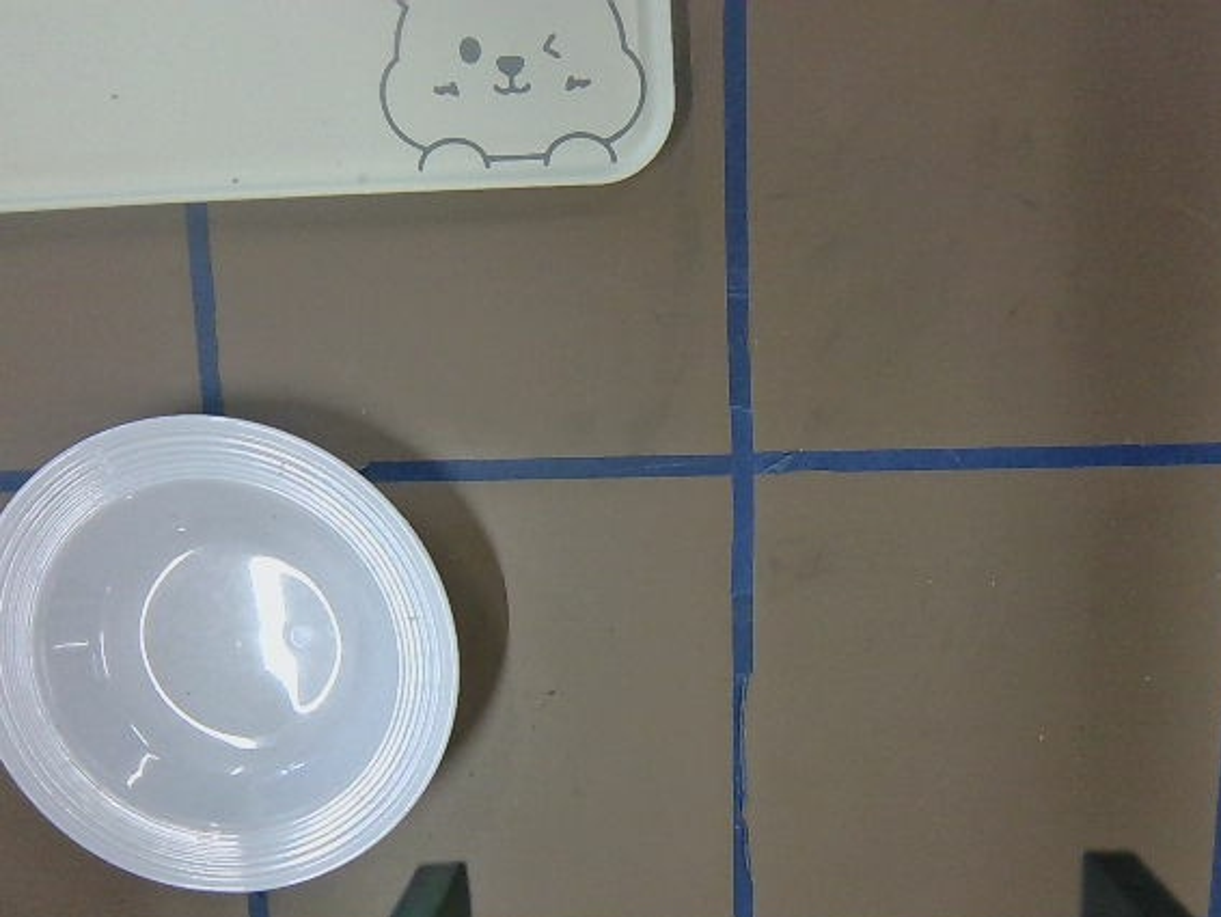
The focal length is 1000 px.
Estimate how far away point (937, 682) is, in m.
0.486
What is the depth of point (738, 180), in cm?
44.8
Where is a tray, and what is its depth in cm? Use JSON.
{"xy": [218, 111], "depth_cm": 44.5}
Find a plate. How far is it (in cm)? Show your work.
Position in the image: (218, 680)
Edges: (229, 419), (229, 892)
Span in pixels = 892 - 419 = 473 px
Actual span ~ 22.3 cm
Distance from the camera = focal length * actual span / span in pixels = 1000 * 22.3 / 473 = 47.1 cm
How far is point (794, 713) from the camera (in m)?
0.490
